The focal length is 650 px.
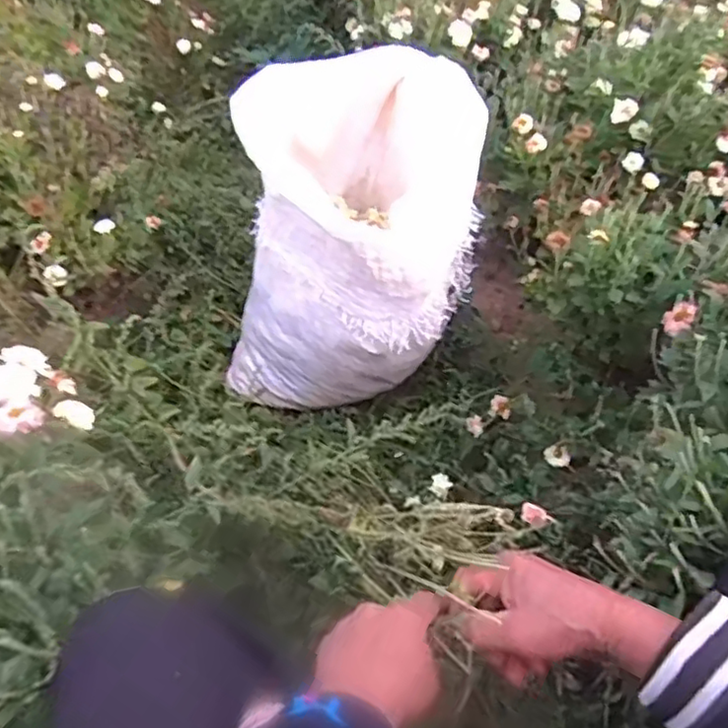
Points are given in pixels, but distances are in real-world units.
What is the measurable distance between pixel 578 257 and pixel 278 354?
414mm

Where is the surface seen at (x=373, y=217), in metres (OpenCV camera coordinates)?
(0.014, -0.223, 0.982)

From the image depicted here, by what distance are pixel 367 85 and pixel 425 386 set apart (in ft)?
1.444

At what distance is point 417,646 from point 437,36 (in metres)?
1.066

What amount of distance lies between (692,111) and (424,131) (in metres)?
0.350

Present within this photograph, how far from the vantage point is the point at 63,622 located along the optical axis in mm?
427

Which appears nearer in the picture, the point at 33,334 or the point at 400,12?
the point at 33,334

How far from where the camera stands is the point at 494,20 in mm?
1194

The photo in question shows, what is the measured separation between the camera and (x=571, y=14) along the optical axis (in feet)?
3.975

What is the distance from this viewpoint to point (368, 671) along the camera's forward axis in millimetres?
377

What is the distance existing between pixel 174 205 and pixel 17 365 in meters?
0.586

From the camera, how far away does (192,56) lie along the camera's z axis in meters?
1.652

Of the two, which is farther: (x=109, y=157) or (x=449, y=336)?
(x=449, y=336)

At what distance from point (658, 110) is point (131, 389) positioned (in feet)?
2.458

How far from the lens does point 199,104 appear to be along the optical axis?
1604mm

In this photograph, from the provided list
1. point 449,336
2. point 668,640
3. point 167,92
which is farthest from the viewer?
point 167,92

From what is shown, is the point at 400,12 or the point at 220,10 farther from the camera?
the point at 220,10

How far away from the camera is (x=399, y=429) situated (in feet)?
2.372

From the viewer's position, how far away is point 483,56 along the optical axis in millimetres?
1160

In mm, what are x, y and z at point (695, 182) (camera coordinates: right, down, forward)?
(442, -242, 860)

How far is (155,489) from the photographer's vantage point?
31.31 inches

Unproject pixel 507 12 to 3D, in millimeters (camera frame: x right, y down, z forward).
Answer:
(270, -663, 1218)

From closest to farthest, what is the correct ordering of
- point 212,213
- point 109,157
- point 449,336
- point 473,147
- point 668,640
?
point 668,640 < point 473,147 < point 109,157 < point 449,336 < point 212,213
